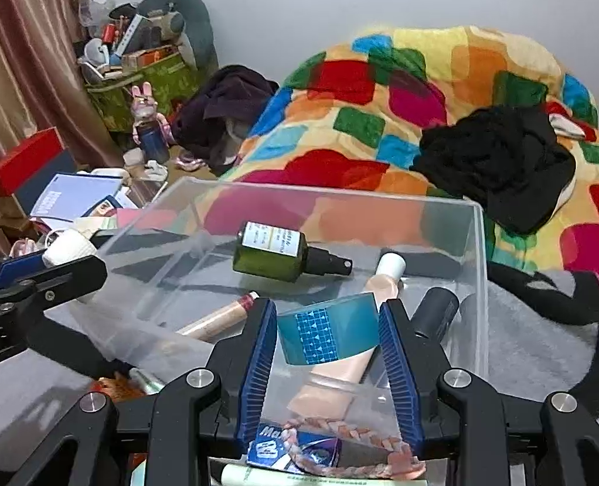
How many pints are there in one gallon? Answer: Eight pints
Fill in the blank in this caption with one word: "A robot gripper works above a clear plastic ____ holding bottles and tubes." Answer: Box
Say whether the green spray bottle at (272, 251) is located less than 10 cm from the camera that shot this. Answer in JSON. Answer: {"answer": false}
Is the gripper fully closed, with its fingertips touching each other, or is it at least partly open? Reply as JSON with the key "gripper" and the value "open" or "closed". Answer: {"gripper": "open"}
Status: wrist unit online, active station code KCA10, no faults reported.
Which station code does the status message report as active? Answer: The active station code is KCA10.
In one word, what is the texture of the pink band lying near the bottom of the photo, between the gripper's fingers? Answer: Braided
